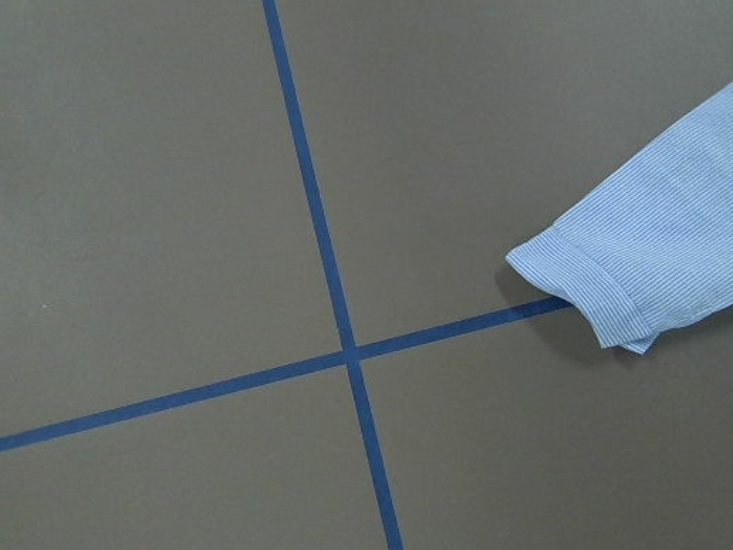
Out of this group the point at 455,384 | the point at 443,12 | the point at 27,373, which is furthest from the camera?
the point at 443,12

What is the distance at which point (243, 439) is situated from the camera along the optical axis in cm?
46.7

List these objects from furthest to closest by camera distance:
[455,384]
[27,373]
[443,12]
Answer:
[443,12]
[27,373]
[455,384]

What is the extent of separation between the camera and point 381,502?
1.466 feet

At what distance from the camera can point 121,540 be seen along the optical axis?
1.509ft

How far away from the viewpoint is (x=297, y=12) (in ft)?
1.769

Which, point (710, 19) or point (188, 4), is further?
point (188, 4)

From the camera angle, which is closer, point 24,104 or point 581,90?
point 581,90

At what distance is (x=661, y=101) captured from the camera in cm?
49.1

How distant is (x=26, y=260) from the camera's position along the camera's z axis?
1.689ft

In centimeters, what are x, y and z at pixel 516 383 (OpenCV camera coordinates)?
(10.4, 7.5, 45.6)

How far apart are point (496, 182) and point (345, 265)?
12.7cm

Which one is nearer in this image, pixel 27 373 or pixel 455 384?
pixel 455 384

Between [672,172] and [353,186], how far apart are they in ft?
0.766

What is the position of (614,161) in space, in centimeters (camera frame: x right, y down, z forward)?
(18.3, -8.4, 48.5)

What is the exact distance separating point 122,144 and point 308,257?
0.583 feet

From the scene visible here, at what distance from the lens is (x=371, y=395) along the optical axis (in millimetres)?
464

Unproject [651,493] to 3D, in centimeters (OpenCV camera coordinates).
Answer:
(19.0, 14.6, 43.0)

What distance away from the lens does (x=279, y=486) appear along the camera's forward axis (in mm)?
457

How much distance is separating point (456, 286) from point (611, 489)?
6.80 inches

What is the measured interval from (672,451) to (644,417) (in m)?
0.028

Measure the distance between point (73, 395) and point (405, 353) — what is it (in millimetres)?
245

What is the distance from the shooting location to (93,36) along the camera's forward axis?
55.4 centimetres
